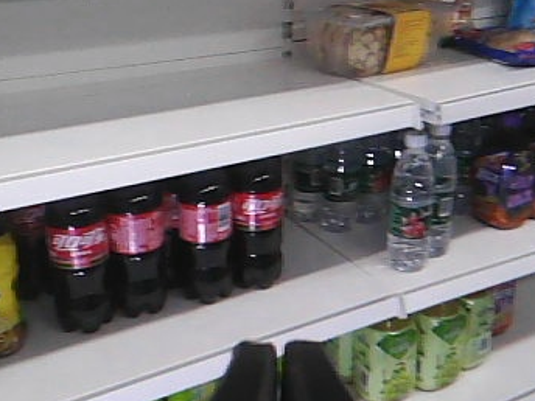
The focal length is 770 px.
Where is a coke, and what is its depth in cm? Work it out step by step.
Position in the image: (75, 221)
Edge pixels: (51, 267), (107, 261)
Size in pixels = sqrt((107 - 51)**2 + (267 - 261)**2) = 56 px
Physical size ~ 7.1 cm
Depth = focal length * physical size / size in pixels = 770 * 7.1 / 56 = 97.6 cm
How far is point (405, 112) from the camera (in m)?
1.034
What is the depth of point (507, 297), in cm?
144.6
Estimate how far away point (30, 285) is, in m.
1.074
